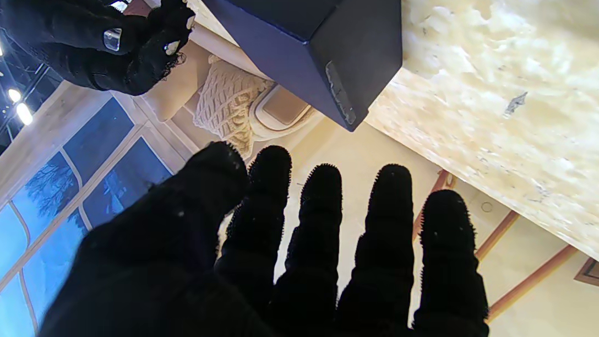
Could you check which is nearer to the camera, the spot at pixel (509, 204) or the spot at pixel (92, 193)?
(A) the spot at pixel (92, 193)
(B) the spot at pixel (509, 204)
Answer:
B
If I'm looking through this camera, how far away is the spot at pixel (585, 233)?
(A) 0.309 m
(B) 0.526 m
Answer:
A
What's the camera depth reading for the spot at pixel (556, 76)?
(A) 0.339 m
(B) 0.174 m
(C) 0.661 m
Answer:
B
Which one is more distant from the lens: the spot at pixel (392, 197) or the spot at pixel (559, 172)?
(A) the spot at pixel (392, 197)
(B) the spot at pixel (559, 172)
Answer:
B
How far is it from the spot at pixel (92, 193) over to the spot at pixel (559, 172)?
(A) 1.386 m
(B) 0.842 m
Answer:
B
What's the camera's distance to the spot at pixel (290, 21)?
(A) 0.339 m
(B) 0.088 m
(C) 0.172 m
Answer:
C
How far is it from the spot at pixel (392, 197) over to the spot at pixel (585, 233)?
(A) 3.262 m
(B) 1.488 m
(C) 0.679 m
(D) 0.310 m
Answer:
D
